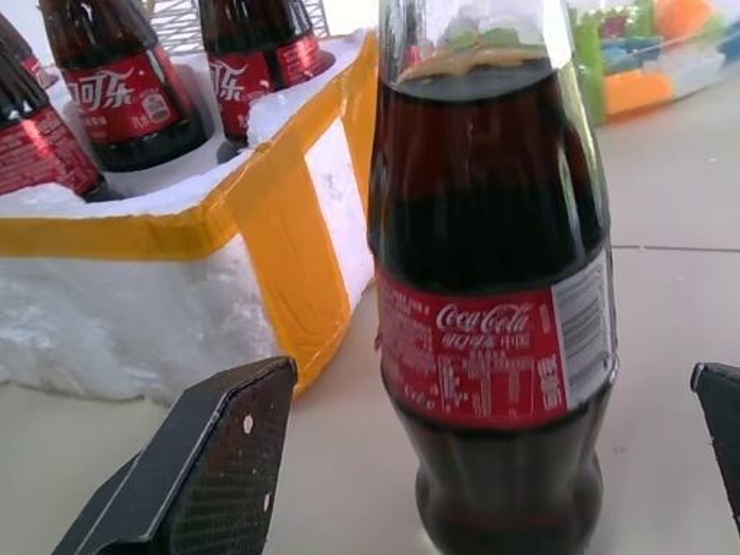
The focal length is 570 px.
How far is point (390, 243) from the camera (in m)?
0.11
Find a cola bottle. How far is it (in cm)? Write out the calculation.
Position in the image: (262, 44)
Endpoints: (213, 75), (321, 50)
Apparent size = sqrt((321 - 213)**2 + (75 - 50)**2) = 111 px
Actual size ~ 4.9 cm
Distance from the camera = focal length * actual size / apparent size = 570 * 4.9 / 111 = 25.2 cm
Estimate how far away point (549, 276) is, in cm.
10.5
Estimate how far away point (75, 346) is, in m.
0.23
